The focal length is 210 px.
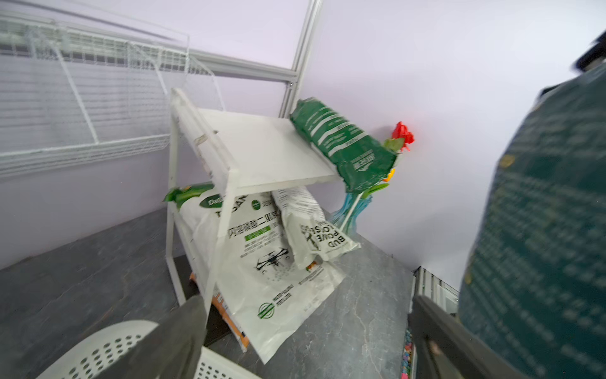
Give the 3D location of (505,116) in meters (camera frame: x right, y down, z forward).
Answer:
(0.531, -0.175, 0.566)

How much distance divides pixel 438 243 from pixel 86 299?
92.1 centimetres

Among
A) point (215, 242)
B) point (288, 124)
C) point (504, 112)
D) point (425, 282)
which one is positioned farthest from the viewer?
point (425, 282)

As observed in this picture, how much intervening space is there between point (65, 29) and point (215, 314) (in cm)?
50.5

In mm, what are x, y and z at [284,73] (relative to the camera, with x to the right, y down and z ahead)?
(-74, -377, 755)

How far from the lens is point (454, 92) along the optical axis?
1.989 ft

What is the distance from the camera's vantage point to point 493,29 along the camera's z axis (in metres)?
0.537

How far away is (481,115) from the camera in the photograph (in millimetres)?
589

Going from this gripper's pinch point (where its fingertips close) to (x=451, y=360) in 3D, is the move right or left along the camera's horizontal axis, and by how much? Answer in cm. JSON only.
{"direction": "right", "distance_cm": 4.8}

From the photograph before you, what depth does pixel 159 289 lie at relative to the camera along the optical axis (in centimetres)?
44.1

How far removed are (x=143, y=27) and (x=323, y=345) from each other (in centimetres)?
70.5

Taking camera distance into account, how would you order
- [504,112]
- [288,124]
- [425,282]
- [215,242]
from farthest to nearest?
1. [425,282]
2. [504,112]
3. [288,124]
4. [215,242]

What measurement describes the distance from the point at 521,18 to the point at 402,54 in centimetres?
26.2

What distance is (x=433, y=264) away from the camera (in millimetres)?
759

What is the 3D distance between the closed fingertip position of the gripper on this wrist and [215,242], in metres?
0.185

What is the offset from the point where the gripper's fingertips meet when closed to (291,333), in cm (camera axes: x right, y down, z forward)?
(-1.9, 12.9, 18.2)

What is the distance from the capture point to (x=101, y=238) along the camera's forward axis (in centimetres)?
48.1

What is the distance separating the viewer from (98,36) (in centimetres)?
34.0

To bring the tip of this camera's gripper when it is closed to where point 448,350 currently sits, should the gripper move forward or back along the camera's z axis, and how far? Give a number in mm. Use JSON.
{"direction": "back", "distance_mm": 24}

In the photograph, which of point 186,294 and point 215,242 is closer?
point 215,242

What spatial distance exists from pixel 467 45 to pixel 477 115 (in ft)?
0.572

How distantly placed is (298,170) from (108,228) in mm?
518

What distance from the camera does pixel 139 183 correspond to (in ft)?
1.718

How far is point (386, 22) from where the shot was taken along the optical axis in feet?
2.132

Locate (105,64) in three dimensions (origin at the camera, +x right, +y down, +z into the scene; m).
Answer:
(-0.359, -0.205, 0.381)

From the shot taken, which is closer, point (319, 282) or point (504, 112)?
point (319, 282)

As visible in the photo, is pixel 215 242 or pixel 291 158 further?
pixel 291 158
